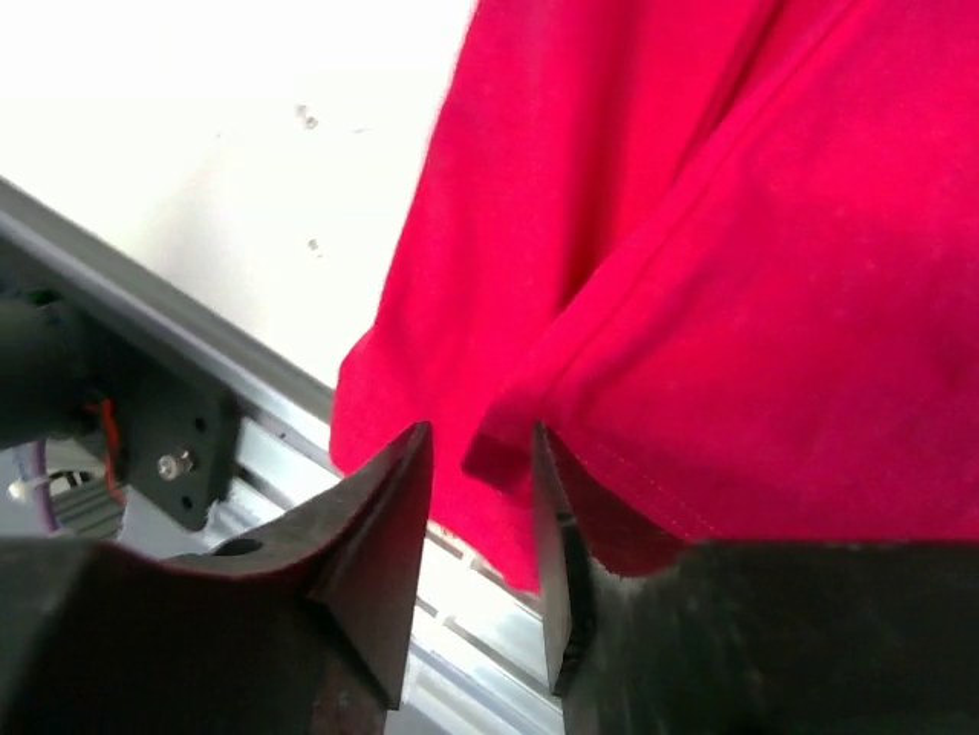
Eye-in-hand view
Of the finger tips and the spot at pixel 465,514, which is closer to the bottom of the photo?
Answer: the spot at pixel 465,514
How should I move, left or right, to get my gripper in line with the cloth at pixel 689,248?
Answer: right
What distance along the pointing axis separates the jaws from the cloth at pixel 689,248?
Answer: around 2.9 cm
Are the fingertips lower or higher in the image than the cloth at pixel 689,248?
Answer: lower
